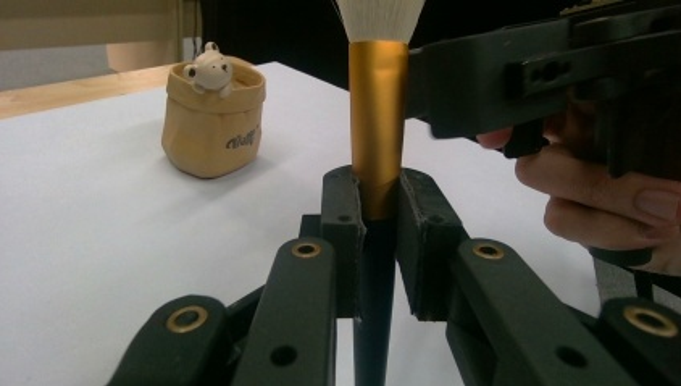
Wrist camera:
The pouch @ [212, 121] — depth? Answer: 271 millimeters
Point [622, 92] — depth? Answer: 103 millimeters
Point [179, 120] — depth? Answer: 273 millimeters
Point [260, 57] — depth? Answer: 1310 millimeters
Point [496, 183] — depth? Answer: 401 millimeters
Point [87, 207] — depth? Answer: 242 millimeters
